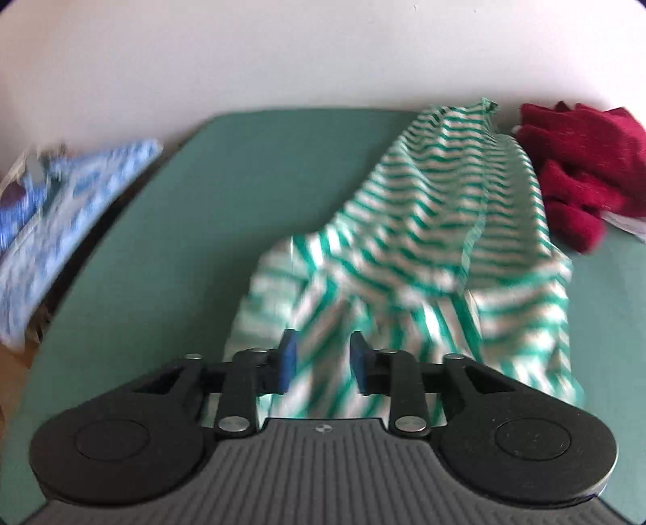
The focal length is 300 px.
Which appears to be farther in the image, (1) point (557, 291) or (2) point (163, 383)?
(1) point (557, 291)

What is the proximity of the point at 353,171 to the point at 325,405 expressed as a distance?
236mm

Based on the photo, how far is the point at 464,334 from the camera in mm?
159

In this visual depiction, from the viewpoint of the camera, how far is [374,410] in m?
0.14

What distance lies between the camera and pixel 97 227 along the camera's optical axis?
371 mm

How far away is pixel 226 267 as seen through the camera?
237mm

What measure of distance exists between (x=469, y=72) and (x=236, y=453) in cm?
47.1

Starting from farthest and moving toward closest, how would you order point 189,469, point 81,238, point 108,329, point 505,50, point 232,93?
point 232,93, point 81,238, point 505,50, point 108,329, point 189,469

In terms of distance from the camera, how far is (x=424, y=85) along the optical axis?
1.197 ft

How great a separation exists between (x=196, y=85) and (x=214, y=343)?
465 millimetres

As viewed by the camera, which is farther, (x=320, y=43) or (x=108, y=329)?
(x=320, y=43)

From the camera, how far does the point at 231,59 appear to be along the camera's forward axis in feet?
1.26

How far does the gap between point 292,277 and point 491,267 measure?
0.14m

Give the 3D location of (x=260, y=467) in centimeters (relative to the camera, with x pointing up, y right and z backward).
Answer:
(-3.7, -1.2, -4.5)

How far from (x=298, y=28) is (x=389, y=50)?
0.441ft

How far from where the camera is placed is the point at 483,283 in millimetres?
180

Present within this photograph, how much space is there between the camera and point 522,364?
136mm

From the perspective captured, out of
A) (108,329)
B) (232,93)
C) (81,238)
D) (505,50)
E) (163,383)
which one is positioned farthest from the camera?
(232,93)

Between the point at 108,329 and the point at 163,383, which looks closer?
the point at 163,383

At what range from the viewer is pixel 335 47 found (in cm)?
34.8

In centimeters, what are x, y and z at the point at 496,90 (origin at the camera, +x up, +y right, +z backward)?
(25.5, 24.8, -33.3)

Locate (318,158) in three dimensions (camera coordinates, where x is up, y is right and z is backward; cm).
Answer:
(12.1, -0.9, -32.6)

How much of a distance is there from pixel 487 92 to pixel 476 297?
1.160 feet
